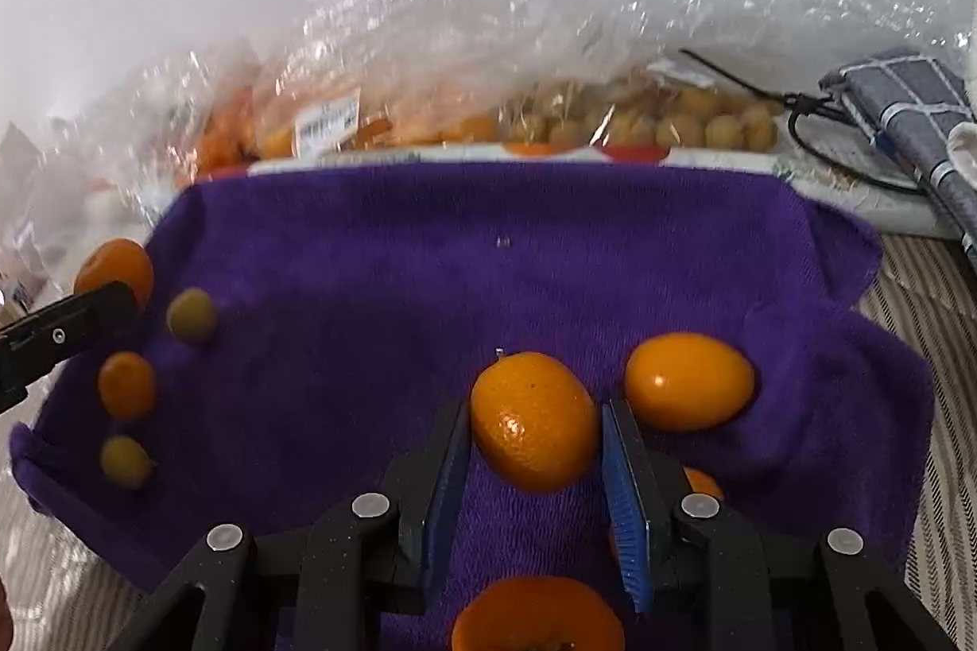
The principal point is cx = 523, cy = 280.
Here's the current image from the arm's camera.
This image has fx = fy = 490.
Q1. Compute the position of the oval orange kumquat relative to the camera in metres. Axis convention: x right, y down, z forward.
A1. 0.000, 0.032, 0.112

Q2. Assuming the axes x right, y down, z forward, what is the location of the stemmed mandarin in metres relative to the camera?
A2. 0.001, 0.078, 0.084

